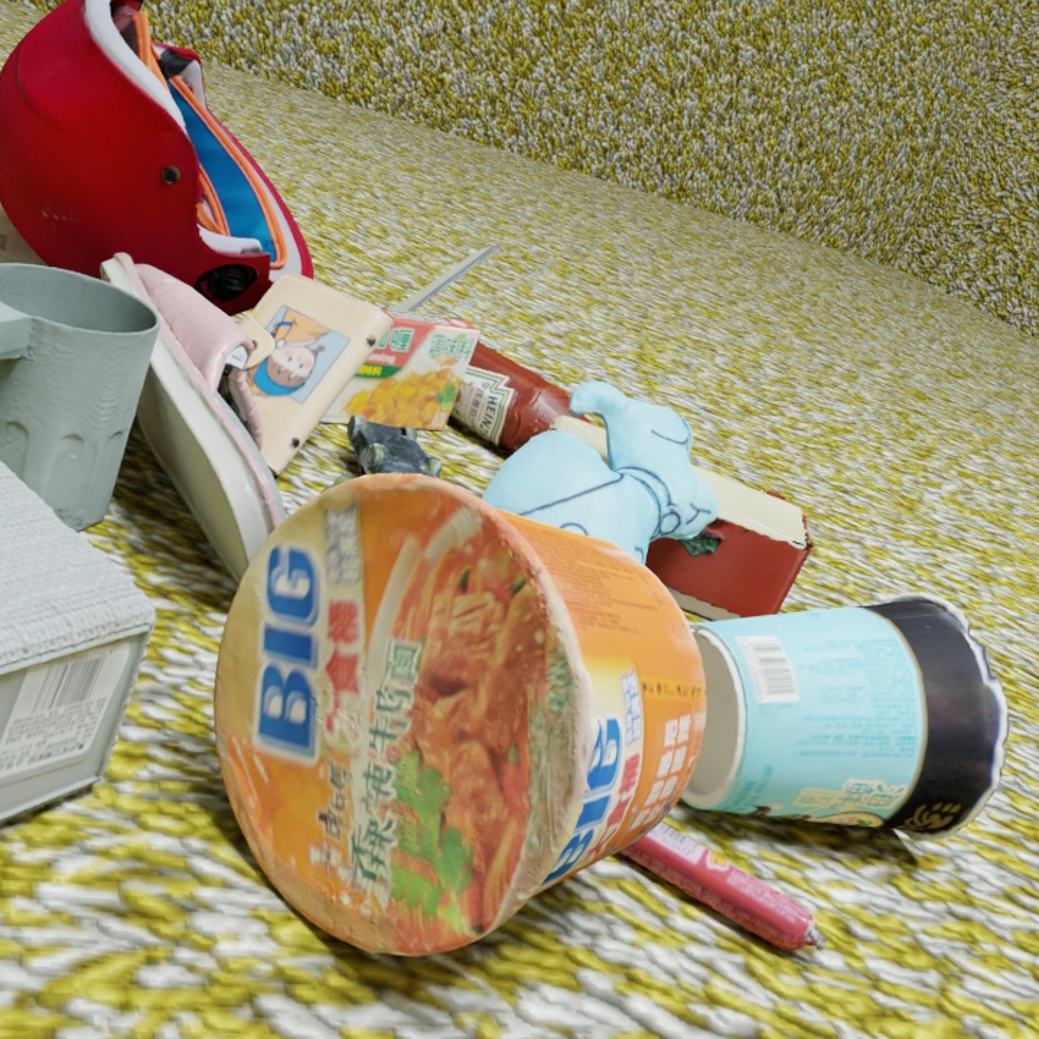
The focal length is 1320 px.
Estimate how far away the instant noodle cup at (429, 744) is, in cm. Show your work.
Edges: (214, 713), (705, 713)
Actual span ≈ 16.9 cm
Span in pixels = 705 - 214 = 491 px
Distance from the camera = focal length × actual span / span in pixels = 1320 × 16.9 / 491 = 45.4 cm
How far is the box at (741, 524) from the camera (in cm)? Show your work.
Edges: (551, 427), (807, 530)
Actual span ≈ 16.6 cm
Span in pixels = √((807 - 551)² + (530 - 427)²) = 276 px
Distance from the camera = focal length × actual span / span in pixels = 1320 × 16.6 / 276 = 79.4 cm
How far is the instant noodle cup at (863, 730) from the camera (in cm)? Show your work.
Edges: (705, 715), (1006, 715)
Actual span ≈ 13.2 cm
Span in pixels = 1006 - 705 = 301 px
Distance from the camera = focal length × actual span / span in pixels = 1320 × 13.2 / 301 = 57.9 cm
